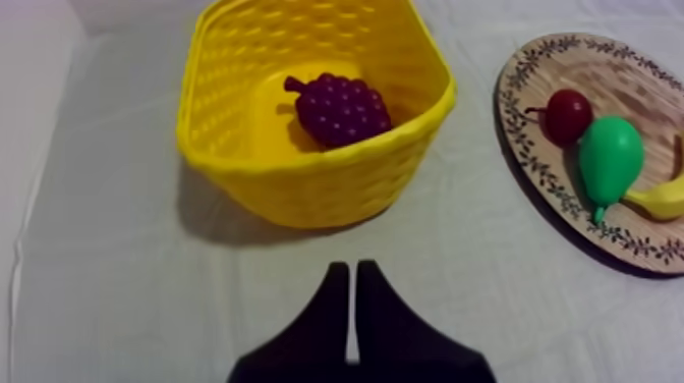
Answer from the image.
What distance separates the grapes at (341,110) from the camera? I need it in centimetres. 32.7 centimetres
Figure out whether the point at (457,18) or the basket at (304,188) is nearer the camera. The basket at (304,188)
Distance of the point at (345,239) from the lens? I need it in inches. 12.6 inches
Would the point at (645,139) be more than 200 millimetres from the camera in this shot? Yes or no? Yes
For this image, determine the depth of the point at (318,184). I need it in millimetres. 247 millimetres
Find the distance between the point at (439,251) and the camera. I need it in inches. 12.1 inches
